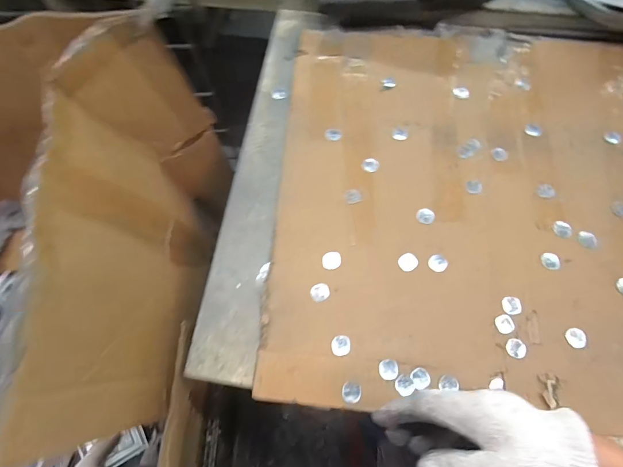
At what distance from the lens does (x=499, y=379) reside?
1.358ft

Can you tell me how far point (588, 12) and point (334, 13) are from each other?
44.0cm

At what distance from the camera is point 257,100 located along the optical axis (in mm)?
587

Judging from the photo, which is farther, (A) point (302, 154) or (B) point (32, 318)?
(A) point (302, 154)

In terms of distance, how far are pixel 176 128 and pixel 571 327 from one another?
67.2 centimetres

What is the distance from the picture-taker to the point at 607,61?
595mm

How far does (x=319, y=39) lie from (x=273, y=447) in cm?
105.6

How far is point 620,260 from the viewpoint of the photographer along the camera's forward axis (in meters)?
0.467

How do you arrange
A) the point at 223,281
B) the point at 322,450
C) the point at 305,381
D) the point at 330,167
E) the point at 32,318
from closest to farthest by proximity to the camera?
the point at 32,318 → the point at 305,381 → the point at 223,281 → the point at 330,167 → the point at 322,450

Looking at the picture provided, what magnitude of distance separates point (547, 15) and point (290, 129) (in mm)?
509

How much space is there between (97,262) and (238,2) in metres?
0.551

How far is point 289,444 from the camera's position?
39.87 inches

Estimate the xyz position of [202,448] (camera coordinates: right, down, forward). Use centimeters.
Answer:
(-18.7, 36.9, 59.2)

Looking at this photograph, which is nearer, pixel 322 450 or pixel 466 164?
pixel 466 164

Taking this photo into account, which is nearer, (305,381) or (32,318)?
(32,318)

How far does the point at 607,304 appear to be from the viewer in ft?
1.461

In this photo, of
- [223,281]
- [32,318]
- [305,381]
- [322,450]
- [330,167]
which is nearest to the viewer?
[32,318]

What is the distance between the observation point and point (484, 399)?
0.309 m

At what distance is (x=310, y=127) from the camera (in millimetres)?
560

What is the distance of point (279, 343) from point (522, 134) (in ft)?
1.594

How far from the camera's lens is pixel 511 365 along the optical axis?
42.1 cm

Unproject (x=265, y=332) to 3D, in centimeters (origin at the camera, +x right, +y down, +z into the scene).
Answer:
(-6.0, 12.8, 44.7)

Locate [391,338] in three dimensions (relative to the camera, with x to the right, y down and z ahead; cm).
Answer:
(10.3, 13.5, 44.5)
